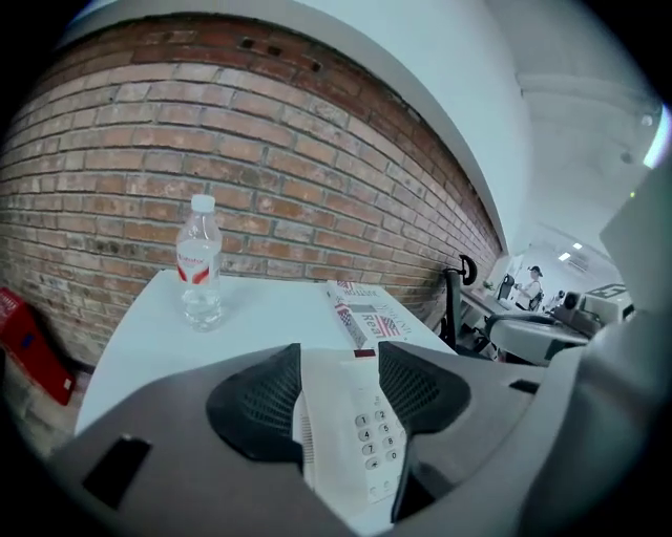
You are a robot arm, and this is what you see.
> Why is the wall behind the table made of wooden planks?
The wall behind the table is actually made of bricks, not wooden planks.
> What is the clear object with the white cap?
It is a plastic bottle with a red and white label.
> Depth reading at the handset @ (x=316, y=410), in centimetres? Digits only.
16.0
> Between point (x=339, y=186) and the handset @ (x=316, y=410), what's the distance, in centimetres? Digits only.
50.9
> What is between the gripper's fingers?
A white device with numbered buttons, which looks like a telephone, is between the gripper's fingers.
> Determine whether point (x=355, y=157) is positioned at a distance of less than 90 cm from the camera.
Yes
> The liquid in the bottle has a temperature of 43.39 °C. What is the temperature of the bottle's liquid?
The liquid in the bottle is at 43.39 °C.
